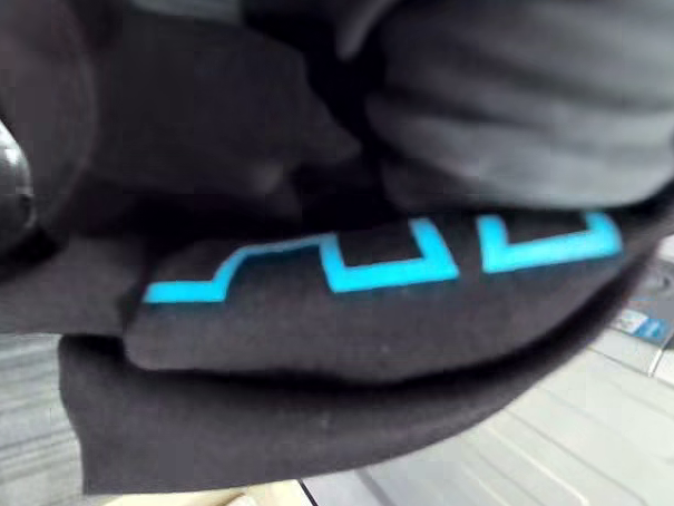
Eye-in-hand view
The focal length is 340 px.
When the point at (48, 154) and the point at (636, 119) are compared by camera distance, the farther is the point at (48, 154).
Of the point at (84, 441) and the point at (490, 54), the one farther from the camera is the point at (84, 441).
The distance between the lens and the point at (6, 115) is 94 mm.
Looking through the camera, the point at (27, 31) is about 86 mm away.
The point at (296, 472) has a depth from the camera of 67 mm.
